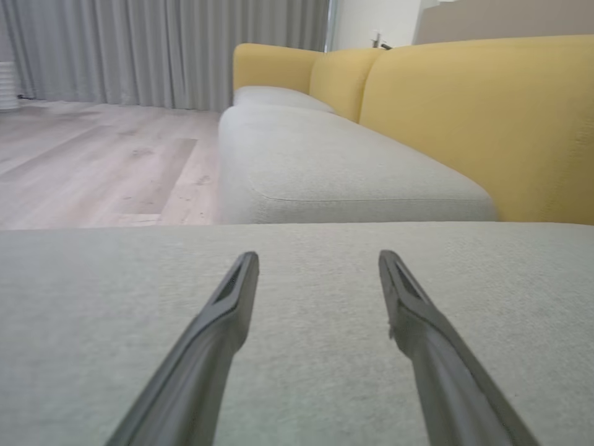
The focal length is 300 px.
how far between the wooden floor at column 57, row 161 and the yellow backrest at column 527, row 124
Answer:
190.2 cm
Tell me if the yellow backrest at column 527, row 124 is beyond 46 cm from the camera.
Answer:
yep
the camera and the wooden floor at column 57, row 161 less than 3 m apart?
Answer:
yep
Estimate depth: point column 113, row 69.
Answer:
306.7 cm
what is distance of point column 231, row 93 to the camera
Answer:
335.3 cm
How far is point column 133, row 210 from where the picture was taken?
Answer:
115.0 cm
